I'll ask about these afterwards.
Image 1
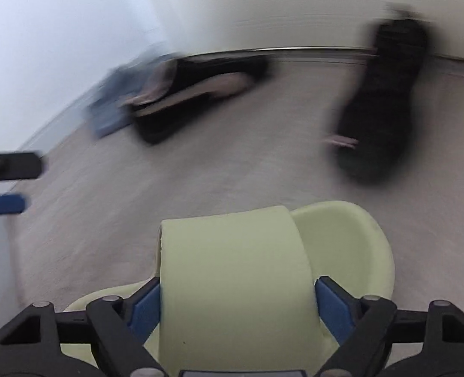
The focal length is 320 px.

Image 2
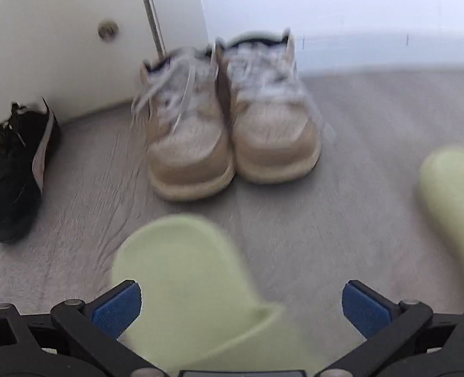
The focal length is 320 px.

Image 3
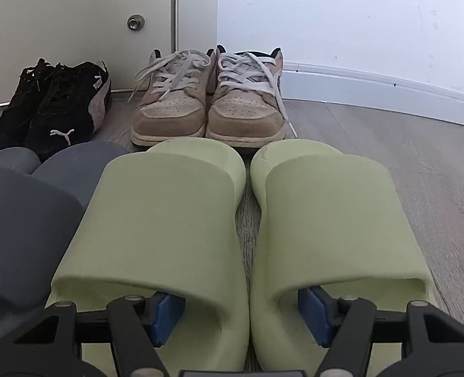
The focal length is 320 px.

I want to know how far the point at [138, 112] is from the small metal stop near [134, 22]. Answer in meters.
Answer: The direct distance between the point at [138, 112] and the small metal stop near [134, 22] works out to 0.240m.
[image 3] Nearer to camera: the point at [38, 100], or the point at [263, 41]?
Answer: Looking at the point at [38, 100] and the point at [263, 41], the camera sits closer to the point at [38, 100].
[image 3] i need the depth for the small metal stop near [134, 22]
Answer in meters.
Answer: The small metal stop near [134, 22] has a depth from the camera of 0.483m.
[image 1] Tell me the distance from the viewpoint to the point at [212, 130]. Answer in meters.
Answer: The distance from the camera to the point at [212, 130] comes out to 0.425m.
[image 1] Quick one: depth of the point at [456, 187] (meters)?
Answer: The point at [456, 187] has a depth from the camera of 0.208m.
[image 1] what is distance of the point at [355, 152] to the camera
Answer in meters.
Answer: The point at [355, 152] lies at roughly 0.246m from the camera.
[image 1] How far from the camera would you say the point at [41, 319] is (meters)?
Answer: The depth at the point at [41, 319] is 0.073m.
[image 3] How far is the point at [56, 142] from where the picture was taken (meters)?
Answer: Measured from the camera, the point at [56, 142] is 0.339m away.
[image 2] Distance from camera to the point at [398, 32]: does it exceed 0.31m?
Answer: Yes.
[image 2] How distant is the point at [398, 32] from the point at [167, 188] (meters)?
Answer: distance from the point at [167, 188] to the point at [398, 32] is roughly 0.462m
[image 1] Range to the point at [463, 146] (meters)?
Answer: The point at [463, 146] sits 0.233m from the camera.
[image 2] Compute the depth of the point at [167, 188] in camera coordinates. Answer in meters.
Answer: Judging by eye, the point at [167, 188] is 0.300m from the camera.
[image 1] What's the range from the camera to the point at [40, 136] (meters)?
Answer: The depth at the point at [40, 136] is 0.673m.
